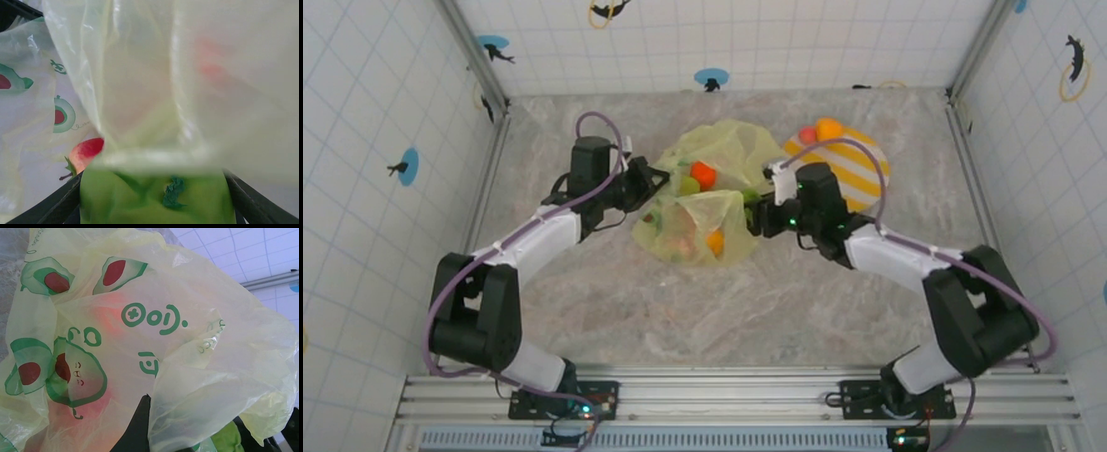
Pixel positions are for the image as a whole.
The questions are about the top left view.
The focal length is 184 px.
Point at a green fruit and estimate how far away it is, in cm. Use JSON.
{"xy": [154, 200], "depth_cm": 6.2}
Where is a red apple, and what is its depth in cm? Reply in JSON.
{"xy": [86, 153], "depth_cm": 22.3}
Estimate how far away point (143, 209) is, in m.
0.06
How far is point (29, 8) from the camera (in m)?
0.15
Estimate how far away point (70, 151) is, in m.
0.23
